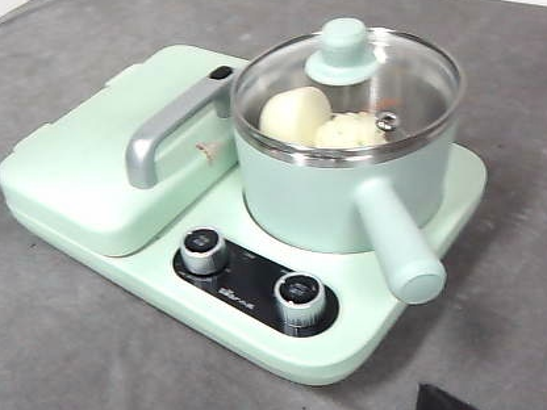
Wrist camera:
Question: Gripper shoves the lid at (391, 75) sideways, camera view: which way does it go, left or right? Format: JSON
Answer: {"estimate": "right"}

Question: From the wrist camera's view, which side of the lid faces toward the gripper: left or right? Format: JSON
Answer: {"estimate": "left"}

